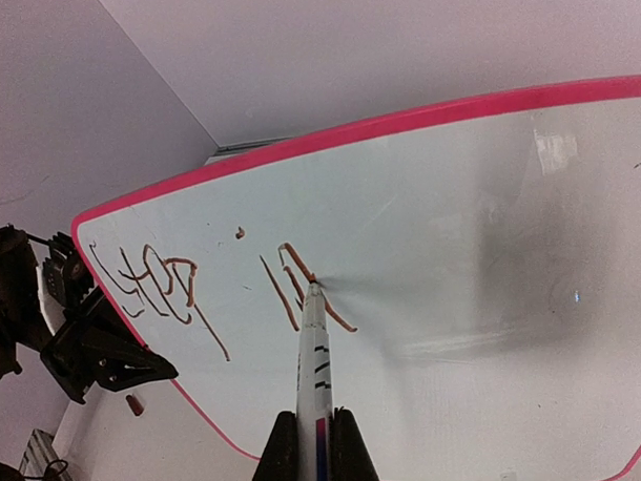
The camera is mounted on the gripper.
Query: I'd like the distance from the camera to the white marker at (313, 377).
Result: Close to 10.3 cm.
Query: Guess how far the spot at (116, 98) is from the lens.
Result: About 60.3 cm from the camera.
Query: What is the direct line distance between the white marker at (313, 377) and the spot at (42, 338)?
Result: Estimated: 29.3 cm.
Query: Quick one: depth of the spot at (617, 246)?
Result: I'd say 9.5 cm.
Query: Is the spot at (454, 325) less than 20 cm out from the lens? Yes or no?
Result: yes
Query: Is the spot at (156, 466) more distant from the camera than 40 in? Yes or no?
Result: no
